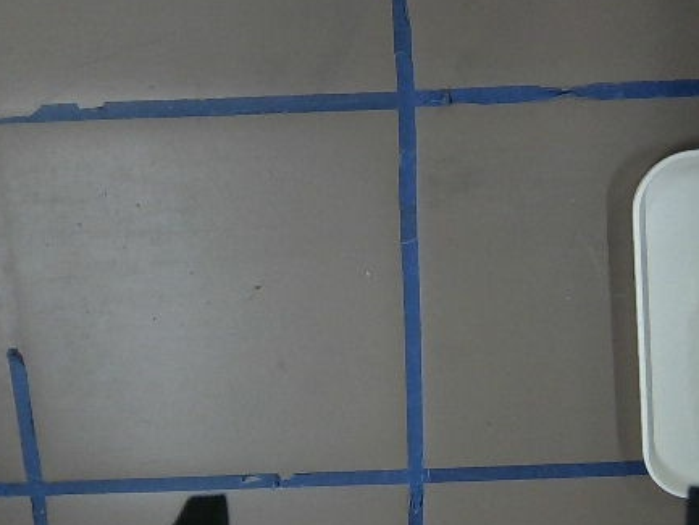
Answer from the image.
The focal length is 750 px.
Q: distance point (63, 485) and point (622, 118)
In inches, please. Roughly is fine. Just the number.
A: 16
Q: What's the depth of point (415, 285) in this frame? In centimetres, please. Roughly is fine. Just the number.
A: 46
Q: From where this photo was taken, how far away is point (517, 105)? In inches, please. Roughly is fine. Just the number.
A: 17
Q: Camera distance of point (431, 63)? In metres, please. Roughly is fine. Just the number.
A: 0.42
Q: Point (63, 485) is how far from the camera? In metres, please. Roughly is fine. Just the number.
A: 0.50
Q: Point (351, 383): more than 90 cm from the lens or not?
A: No
